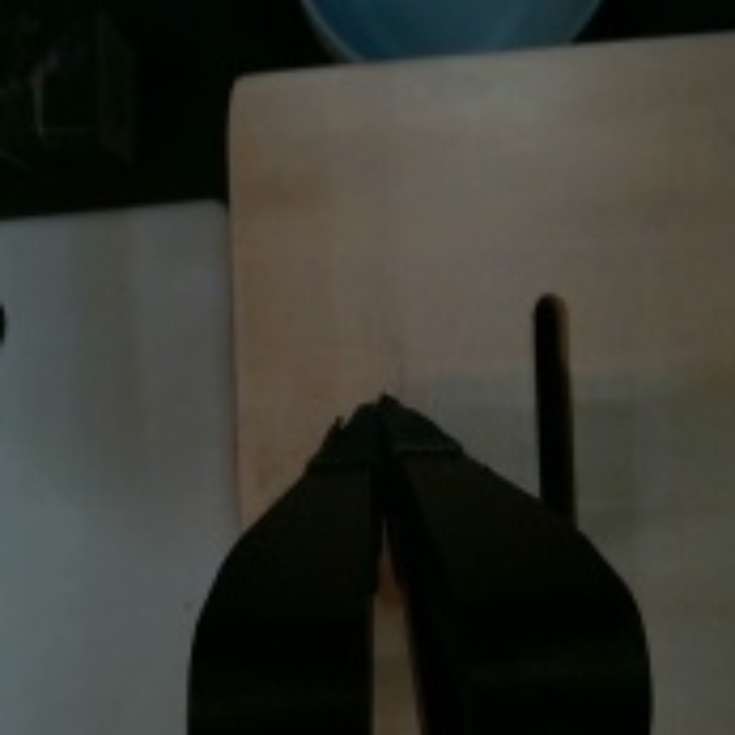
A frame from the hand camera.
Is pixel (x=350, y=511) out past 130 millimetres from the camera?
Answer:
No
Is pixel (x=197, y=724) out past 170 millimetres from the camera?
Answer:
No
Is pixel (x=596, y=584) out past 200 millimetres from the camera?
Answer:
No
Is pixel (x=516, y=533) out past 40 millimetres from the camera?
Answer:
Yes
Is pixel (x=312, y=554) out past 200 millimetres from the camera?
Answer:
No
